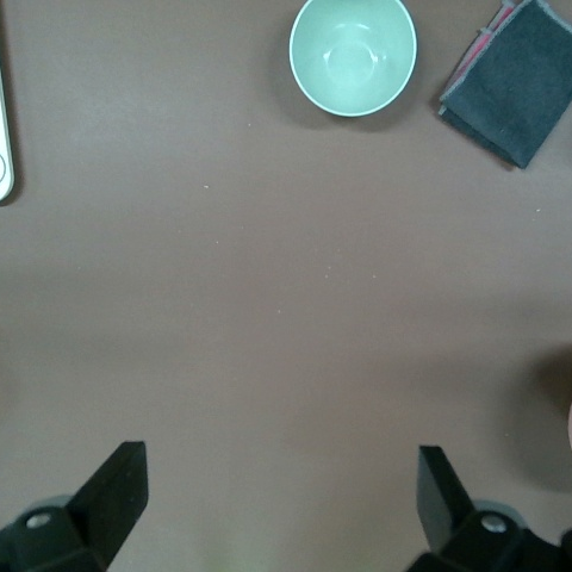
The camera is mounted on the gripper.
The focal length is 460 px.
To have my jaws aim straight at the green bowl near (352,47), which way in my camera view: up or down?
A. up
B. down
A. up
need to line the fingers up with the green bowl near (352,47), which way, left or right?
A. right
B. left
A. right
